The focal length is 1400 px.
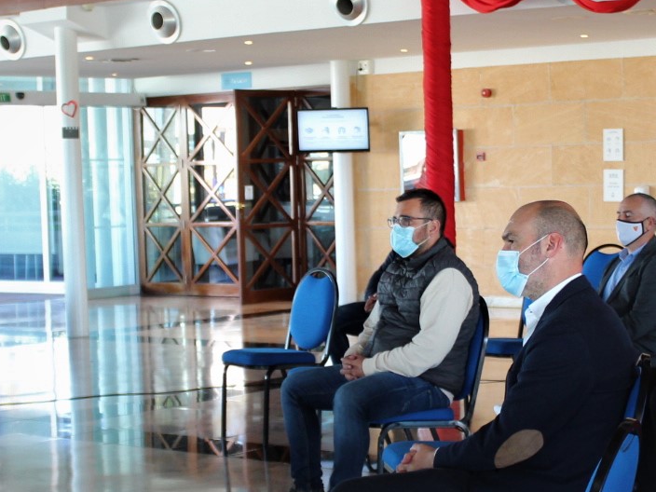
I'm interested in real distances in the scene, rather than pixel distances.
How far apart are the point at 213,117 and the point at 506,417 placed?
1429cm

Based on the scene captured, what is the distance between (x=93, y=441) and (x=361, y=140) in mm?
8718

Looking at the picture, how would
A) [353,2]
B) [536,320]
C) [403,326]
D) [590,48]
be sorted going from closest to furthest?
[536,320], [403,326], [353,2], [590,48]

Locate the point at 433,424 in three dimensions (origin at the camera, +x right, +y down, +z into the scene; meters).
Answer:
(0.32, 0.54, 4.17)

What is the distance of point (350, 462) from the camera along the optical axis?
496cm

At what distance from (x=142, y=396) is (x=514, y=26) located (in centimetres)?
540

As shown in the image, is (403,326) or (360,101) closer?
(403,326)

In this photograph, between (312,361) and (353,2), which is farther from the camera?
(353,2)

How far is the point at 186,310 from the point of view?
49.4 feet

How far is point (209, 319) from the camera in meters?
14.0

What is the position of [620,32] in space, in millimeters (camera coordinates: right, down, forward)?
(2769, -2020, 13262)

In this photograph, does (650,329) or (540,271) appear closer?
(540,271)

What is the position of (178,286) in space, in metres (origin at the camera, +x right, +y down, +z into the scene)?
(-1.86, 0.51, 17.55)

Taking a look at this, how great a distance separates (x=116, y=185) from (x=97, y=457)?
1143cm

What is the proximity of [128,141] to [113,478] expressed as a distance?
11967mm

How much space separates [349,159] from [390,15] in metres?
4.24

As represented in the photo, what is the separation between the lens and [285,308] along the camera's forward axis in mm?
15589

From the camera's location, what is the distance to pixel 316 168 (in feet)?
55.6

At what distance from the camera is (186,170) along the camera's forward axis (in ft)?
56.7

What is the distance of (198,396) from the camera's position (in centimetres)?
881

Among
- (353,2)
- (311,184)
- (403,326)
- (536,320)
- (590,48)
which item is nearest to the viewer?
(536,320)

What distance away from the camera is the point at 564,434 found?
2940mm

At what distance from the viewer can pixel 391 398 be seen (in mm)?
4974
